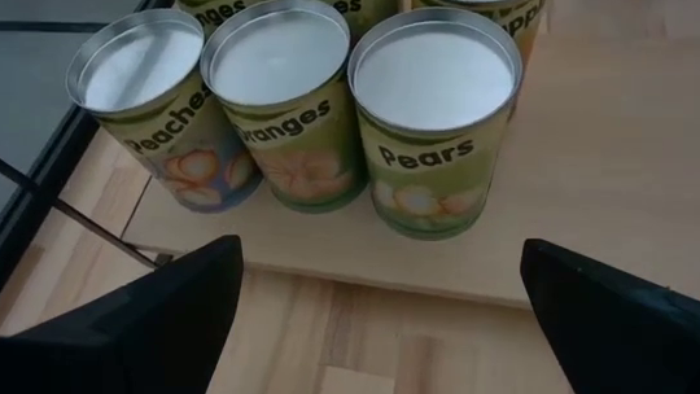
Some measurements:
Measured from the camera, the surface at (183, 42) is 20.4cm away.
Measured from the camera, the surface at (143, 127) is 19.5cm away.
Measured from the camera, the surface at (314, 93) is 17.4cm away.
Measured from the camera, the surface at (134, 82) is 19.4cm away.
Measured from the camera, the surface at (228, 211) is 26.8cm away.
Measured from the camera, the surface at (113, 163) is 36.0cm away.
